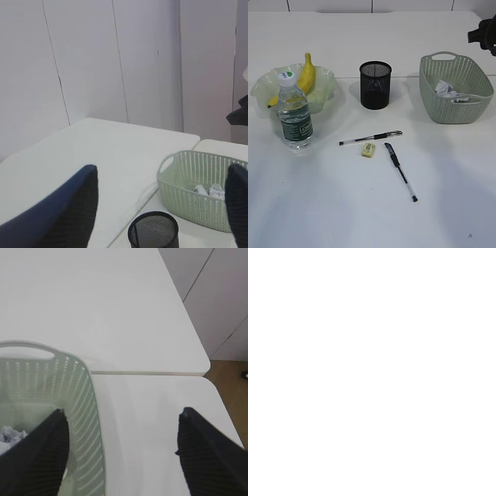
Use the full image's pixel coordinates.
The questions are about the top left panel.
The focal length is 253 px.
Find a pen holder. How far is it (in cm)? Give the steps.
Position in the image: (153, 232)
Edges: (128, 229), (178, 229)
Span in pixels = 178 - 128 = 50 px
Actual span ~ 8.4 cm
Distance = focal length * actual span / span in pixels = 253 * 8.4 / 50 = 42.5 cm
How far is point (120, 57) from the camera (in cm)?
138.0
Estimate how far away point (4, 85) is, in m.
0.893
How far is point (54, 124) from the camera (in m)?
1.089
